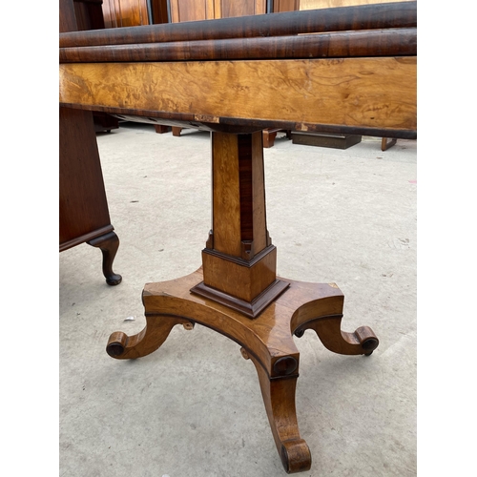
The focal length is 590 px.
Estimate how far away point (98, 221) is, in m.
1.418
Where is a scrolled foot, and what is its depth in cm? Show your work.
Position in the image: (144, 337)
Endpoints: (108, 353), (188, 320)
Span in pixels = √((188 - 108)² + (353 - 320)²) = 87 px
True span ≈ 17.1 cm
Distance = focal length × true span / span in pixels = 590 × 17.1 / 87 = 116.0 cm
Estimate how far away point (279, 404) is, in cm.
97.6
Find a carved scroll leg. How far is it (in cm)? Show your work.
Position in the image: (283, 417)
Endpoints: (242, 349), (299, 471)
Span in pixels = √((299 - 242)² + (471 - 349)²) = 135 px
True span ≈ 22.0 cm
Distance = focal length × true span / span in pixels = 590 × 22.0 / 135 = 96.1 cm
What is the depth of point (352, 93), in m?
0.671
